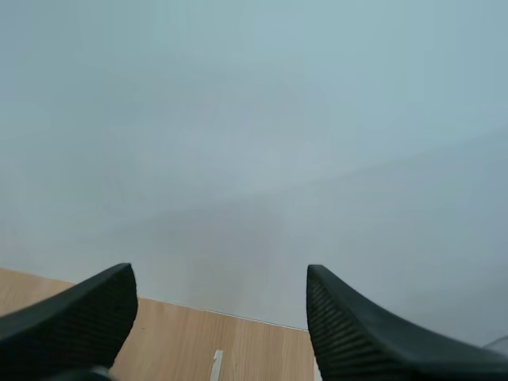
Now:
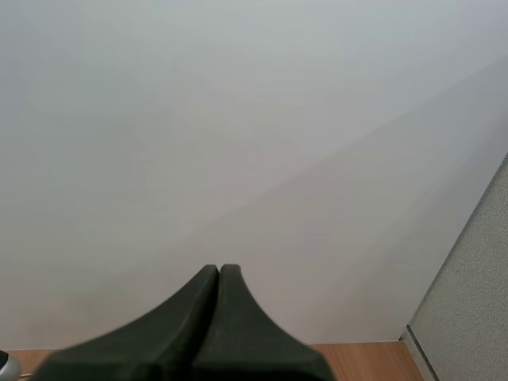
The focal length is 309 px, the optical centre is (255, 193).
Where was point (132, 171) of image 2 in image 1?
[172, 89]
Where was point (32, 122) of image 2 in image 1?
out of view
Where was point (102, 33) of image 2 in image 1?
out of view
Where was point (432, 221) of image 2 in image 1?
out of view
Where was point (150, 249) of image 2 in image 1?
[181, 204]
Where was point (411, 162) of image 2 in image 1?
out of view
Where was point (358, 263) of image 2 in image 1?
[456, 279]
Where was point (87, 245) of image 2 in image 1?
[98, 182]
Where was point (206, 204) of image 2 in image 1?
[277, 162]
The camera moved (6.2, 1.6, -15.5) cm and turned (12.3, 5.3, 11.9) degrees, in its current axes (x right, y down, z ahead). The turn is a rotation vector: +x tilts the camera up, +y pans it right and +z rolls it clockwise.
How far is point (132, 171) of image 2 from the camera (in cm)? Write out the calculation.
In image 1: (172, 89)
Lens distortion: small
With the camera's turn undone = (172, 89) rotated by (-12.3, -5.3, -11.9) degrees = (132, 178)
Disparity in y = 178 - 171 = 7 px, too small to triangulate
Depth by eye ≈ 39.5 cm
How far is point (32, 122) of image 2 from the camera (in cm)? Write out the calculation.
In image 1: out of view, so can't triangulate
Depth by eye ≈ 34.9 cm
